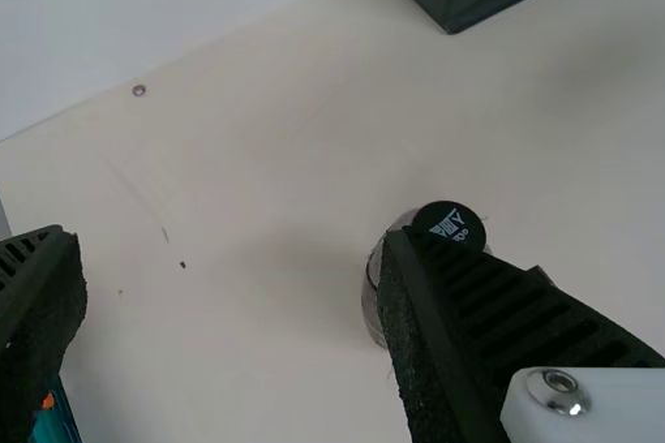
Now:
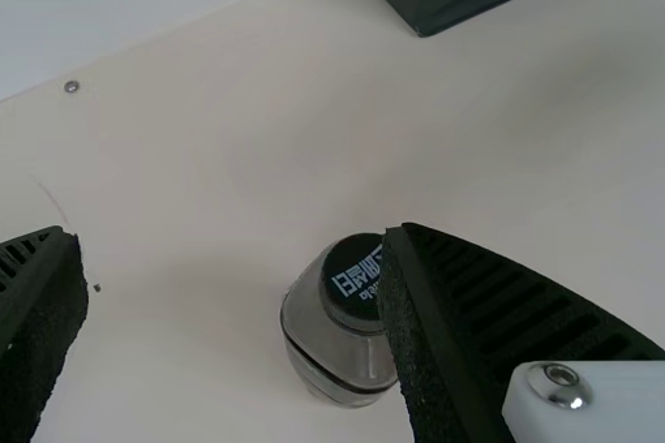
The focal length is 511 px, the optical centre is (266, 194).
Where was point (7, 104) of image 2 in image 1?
[83, 108]
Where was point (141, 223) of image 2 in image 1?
[215, 207]
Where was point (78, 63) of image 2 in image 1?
[144, 68]
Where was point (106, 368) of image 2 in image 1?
[198, 330]
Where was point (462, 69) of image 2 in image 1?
[487, 62]
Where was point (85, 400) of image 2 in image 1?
[184, 358]
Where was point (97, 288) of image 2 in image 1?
[183, 265]
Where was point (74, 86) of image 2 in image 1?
[142, 90]
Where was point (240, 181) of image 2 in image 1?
[299, 168]
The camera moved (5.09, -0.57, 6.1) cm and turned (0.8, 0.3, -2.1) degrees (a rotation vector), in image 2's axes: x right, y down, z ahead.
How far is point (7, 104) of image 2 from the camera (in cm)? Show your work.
Match in image 1: (83, 108)
Lens distortion: small
Without the rotation = (83, 108) rotated by (-0.8, -0.3, 2.1) degrees = (84, 108)
Shift in x = 84 - 7 = 77 px
Pixels from centre = 84 - 266 = -182 px
Depth = (focal length · move right - pixels from centre · move ahead) / shift = (511 · 5.09 - (-182) · 6.1) / 77 = (2600.99 - (-1110.2)) / 77 = 3711.19 / 77 = 48.2 cm
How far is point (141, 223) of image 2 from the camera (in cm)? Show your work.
Match in image 1: (215, 207)
Lens distortion: small
Without the rotation = (215, 207) rotated by (-0.8, -0.3, 2.1) degrees = (212, 212)
Shift in x = 212 - 141 = 71 px
Pixels from centre = 212 - 266 = -54 px
Depth = (focal length · move right - pixels from centre · move ahead) / shift = (511 · 5.09 - (-54) · 6.1) / 71 = (2600.99 - (-329.4)) / 71 = 2930.39 / 71 = 41.3 cm
